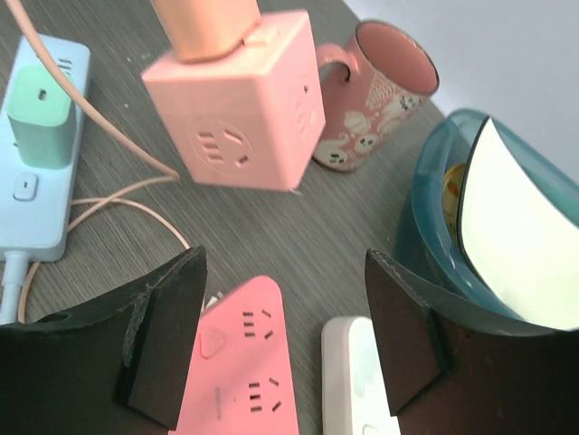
Suppose you trimmed away the left half of the picture. Would most of the plug at (41, 112) remain?
=> no
From the camera's view, which side of the gripper is the plug at (41, 112) on, left or right?
=> left
With a dark bar growing down from the image's top, would the plug at (41, 112) stay uncovered longer than the socket at (34, 194)?
=> no
Sweeping upward from the bottom border of the picture, would the socket at (34, 194) be reached before the plug at (41, 112)?
=> yes
